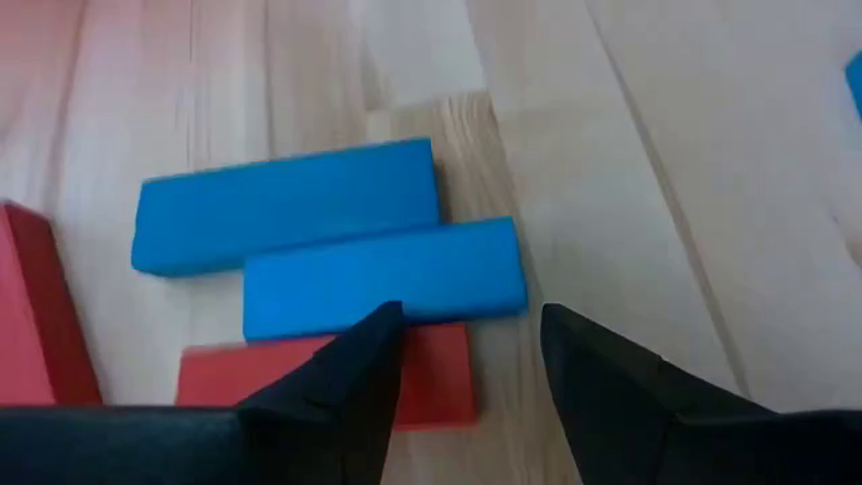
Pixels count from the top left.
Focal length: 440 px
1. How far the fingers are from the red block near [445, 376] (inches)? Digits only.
0.6
